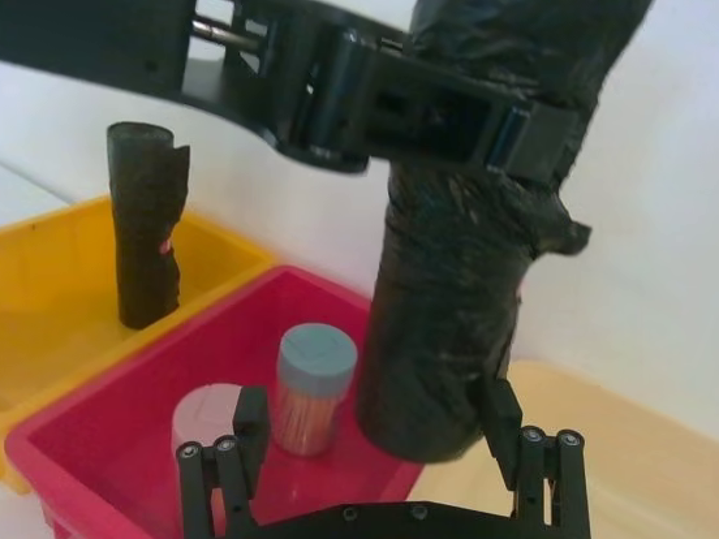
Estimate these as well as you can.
Using depth, how far is the spot at (473, 473) from the spot at (370, 238)?
Options: 0.330m | 0.199m | 0.119m | 0.549m
Answer: 0.199m
Using depth, how far is the spot at (661, 466) from the spot at (305, 81)?
Options: 0.385m | 0.551m
Answer: 0.385m
Using depth, how far is the spot at (433, 274) from the spot at (210, 159)?
Options: 0.180m | 0.378m
Answer: 0.378m
What's the distance to the spot at (473, 473) from the camera position?
Options: 0.362m | 0.115m | 0.641m | 0.204m
Answer: 0.362m
Tell me how far into the scene the spot at (661, 466) sits, measured from the camera.
Options: 0.034m | 0.164m | 0.075m | 0.360m
Answer: 0.360m
Is the separation between the spot at (210, 159) and the camera under 0.6m?
Options: No | Yes
Answer: Yes
ok so the spot at (305, 81) and the spot at (370, 238), which one is further away from the camera in this shot
Options: the spot at (370, 238) | the spot at (305, 81)
Answer: the spot at (370, 238)
How far from the camera would you say the spot at (603, 203) is?
Options: 0.091m | 0.172m | 0.326m
Answer: 0.326m
